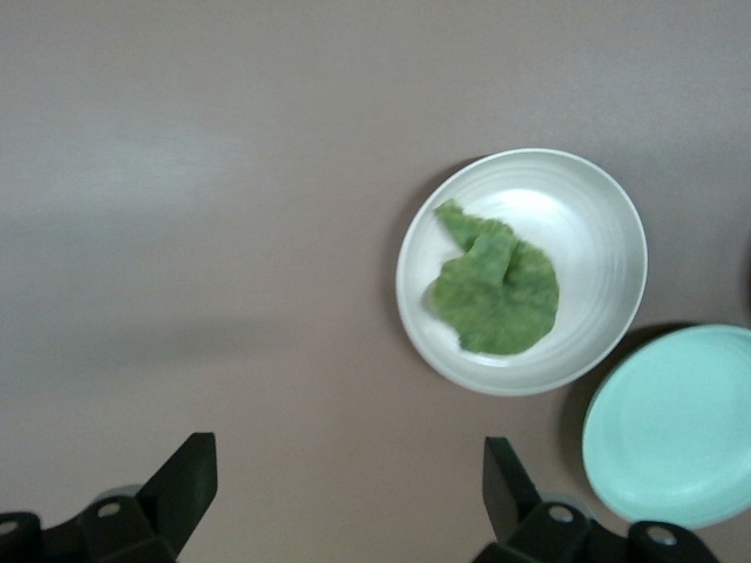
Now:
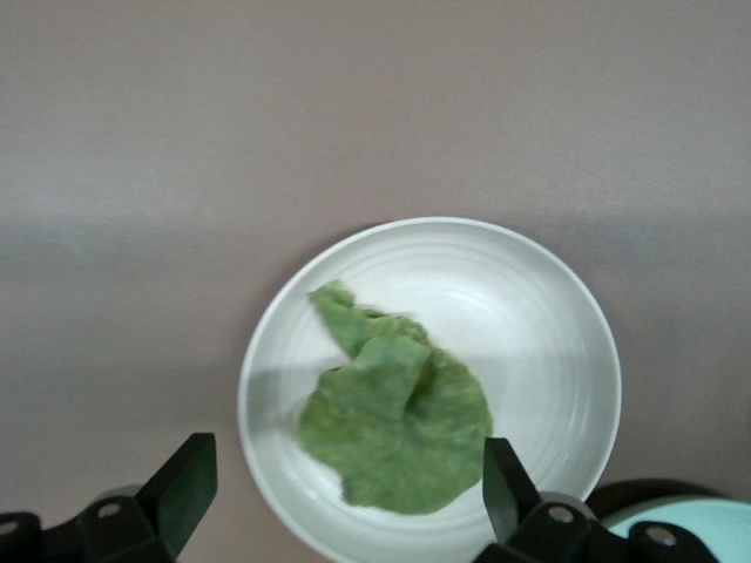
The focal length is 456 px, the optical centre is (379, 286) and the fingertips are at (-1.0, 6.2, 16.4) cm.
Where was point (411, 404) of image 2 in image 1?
[506, 278]
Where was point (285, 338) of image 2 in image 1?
[419, 241]
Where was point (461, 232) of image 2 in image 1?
[534, 158]
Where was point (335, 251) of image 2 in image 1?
[454, 178]
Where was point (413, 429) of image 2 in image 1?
[508, 295]
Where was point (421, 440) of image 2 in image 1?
[514, 302]
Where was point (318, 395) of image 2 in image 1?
[442, 279]
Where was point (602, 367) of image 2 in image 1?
[634, 246]
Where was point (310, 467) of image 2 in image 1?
[437, 329]
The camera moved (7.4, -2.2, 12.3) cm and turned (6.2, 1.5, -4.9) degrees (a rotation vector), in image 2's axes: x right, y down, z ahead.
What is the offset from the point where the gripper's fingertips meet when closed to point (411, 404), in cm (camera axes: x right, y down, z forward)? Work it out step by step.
Same point in image 1: (506, 278)
Lens distortion: small
With the camera's turn undone = (506, 278) rotated by (-6.2, -1.5, 4.9) degrees = (492, 338)
Disparity in x = 492 − 411 = 81 px
Pixels from centre = 492 − 379 = 113 px
Depth = (focal length × move right − pixels from centre × move ahead) ÷ disparity = (456 × 7.4 − 113 × 12.3) ÷ 81 = (3374.4 − 1389.9) ÷ 81 = 1984.5 ÷ 81 = 24.5 cm
Right of the camera = (x − centre x) × depth ÷ focal length = (411 − 379) × 24.5 ÷ 456 = 1.7 cm
Down from the camera = (y − centre y) × depth ÷ focal length = (404 − 286) × 24.5 ÷ 456 = 6.3 cm
From the fingertips = (right, down, depth) − fingertips = (1.7, 6.3, 24.5) − (-1.0, 6.2, 16.4) = (2.7, 0.1, 8.1) cm
Between the fingers? no
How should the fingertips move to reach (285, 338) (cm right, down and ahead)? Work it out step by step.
Same point in image 1: (419, 241)
Lens distortion: small
With the camera's turn undone = (419, 241) rotated by (-6.2, -1.5, 4.9) degrees = (408, 294)
Disparity in x = 408 − 285 = 123 px
Pixels from centre = 408 − 379 = 29 px
Depth = (focal length × move right − pixels from centre × move ahead) ÷ disparity = (456 × 7.4 − 29 × 12.3) ÷ 123 = (3374.4 − 356.7) ÷ 123 = 3017.7 ÷ 123 = 24.5 cm
Right of the camera = (x − centre x) × depth ÷ focal length = (285 − 379) × 24.5 ÷ 456 = -5.1 cm
Down from the camera = (y − centre y) × depth ÷ focal length = (338 − 286) × 24.5 ÷ 456 = 2.8 cm
From the fingertips = (right, down, depth) − fingertips = (-5.1, 2.8, 24.5) − (-1.0, 6.2, 16.4) = (-4.1, -3.4, 8.1) cm
Between the fingers? no
